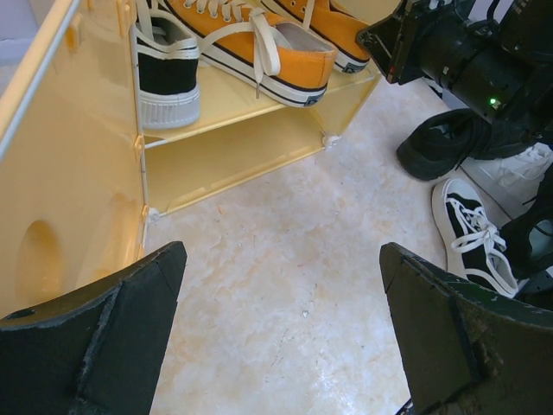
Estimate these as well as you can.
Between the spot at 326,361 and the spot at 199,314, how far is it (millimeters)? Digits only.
172

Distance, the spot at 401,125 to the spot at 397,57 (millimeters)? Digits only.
377

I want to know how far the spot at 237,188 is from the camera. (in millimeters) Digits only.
514

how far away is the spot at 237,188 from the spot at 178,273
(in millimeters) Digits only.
375

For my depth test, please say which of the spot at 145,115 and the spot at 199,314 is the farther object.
spot at 199,314

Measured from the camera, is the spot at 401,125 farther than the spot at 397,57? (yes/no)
yes

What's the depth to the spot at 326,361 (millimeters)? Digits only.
429

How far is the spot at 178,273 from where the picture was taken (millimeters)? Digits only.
144

